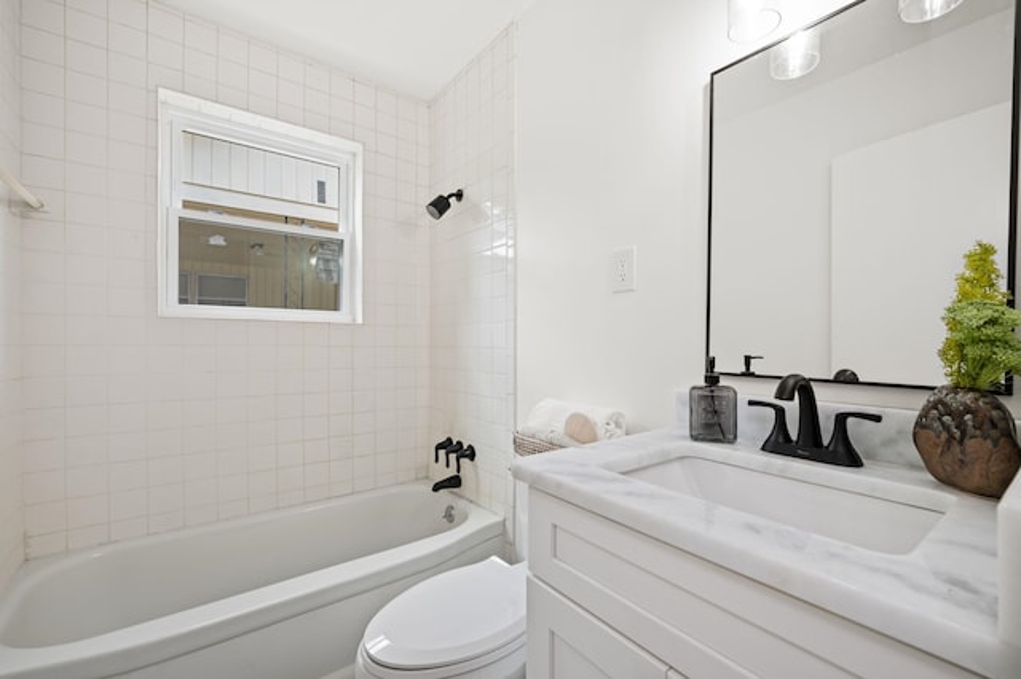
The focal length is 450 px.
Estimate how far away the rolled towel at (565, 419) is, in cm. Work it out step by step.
Edges: (526, 418), (625, 433)
Physical size ≈ 31.5 cm
Size in pixels = √((625 - 526)² + (433 - 418)²) = 100 px
Distance from the camera = focal length · physical size / size in pixels = 450 · 31.5 / 100 = 141.8 cm
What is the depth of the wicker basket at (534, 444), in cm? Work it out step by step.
Edges: (514, 433), (562, 447)
Physical size ≈ 16.7 cm
Size in pixels = √((562 - 514)² + (447 - 433)²) = 50 px
Distance from the camera = focal length · physical size / size in pixels = 450 · 16.7 / 50 = 150.3 cm
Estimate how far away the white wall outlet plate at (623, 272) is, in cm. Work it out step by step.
Edges: (623, 248), (623, 293)
Physical size ≈ 13.9 cm
Size in pixels = 293 - 248 = 45 px
Distance from the camera = focal length · physical size / size in pixels = 450 · 13.9 / 45 = 139.0 cm
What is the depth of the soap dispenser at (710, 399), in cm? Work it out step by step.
Edges: (712, 356), (712, 442)
Physical size ≈ 20.1 cm
Size in pixels = 442 - 356 = 86 px
Distance from the camera = focal length · physical size / size in pixels = 450 · 20.1 / 86 = 105.2 cm
